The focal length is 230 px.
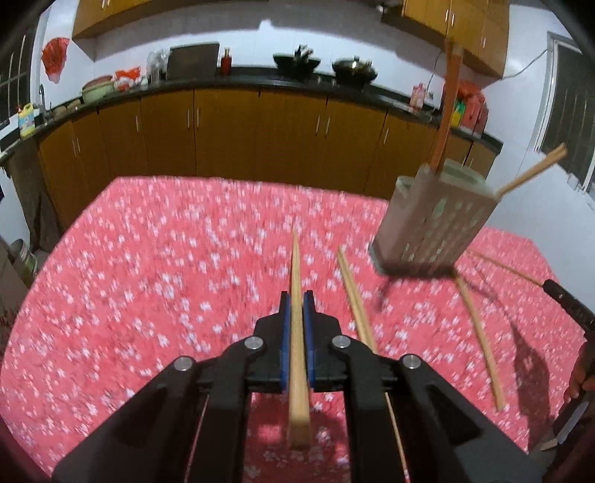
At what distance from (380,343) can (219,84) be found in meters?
1.35

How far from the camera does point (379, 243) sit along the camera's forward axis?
10.99 inches

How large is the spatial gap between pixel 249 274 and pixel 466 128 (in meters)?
2.10

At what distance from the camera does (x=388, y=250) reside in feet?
0.83

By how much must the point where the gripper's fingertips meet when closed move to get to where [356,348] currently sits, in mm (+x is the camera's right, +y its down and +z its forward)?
(22, 4, -56)

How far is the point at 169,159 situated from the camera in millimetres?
1252

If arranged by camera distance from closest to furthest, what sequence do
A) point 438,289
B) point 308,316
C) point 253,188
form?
point 308,316
point 438,289
point 253,188

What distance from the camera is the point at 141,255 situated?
23.3 cm

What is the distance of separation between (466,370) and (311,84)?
1391 millimetres

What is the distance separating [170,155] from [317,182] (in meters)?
0.99

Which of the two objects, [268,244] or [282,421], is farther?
[268,244]

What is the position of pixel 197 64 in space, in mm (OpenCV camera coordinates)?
(-754, -1351, 1215)

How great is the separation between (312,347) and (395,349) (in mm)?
165

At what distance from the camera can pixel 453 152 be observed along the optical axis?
4.301ft

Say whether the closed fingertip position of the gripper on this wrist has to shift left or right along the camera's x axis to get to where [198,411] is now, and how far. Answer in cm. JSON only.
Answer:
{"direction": "left", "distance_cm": 3.2}

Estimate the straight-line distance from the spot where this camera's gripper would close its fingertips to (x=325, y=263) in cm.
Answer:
14.7

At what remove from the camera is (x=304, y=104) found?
3.673 ft

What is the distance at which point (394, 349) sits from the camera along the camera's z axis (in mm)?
196

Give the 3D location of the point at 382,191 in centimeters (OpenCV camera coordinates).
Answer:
(62.1, -37.1, 154.6)

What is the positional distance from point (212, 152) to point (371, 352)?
1.44 meters

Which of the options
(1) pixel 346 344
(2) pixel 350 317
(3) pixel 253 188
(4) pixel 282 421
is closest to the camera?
(1) pixel 346 344

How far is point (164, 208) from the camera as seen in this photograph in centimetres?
30.3

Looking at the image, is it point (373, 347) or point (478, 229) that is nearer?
point (373, 347)

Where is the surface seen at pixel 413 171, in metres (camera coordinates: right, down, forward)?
(0.837, -0.511, 1.428)

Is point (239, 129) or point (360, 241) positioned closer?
point (360, 241)

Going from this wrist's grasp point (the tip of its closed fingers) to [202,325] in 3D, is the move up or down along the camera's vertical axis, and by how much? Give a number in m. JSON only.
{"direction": "down", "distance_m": 0.043}

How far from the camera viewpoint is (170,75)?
121.8 cm
